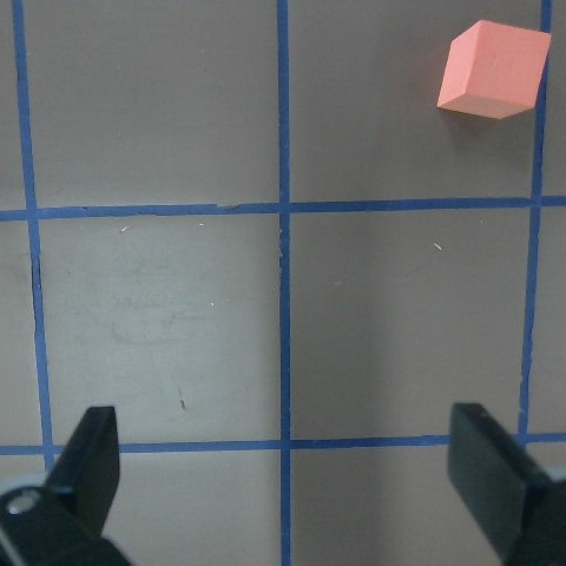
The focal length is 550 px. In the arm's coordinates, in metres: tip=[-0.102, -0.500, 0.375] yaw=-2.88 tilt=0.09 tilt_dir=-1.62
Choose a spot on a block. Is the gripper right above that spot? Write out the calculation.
Block: at (497, 59)
Where the gripper would land: (253, 275)
Offset right in the image ≈ 0.200 m
Offset up in the image ≈ 0.182 m
Image right, in the arm's axes = (cos(yaw), sin(yaw)) = (cos(-2.88), sin(-2.88)) = (-0.966, -0.259)
Image up, in the arm's axes = (-sin(yaw), cos(yaw)) = (0.259, -0.966)
Move = offset right × image right + offset up × image up = 0.200 × (-0.966, -0.259) + 0.182 × (0.259, -0.966) = (-0.146, -0.228) m
Target = tip + move = (-0.102, -0.500) + (-0.146, -0.228) = (-0.248, -0.728) m
Length of the move = √((-0.146)² + (-0.228)²) = 0.271 m
Lined up (within 0.02 m)? 0.271 ≥ 0.02, so no
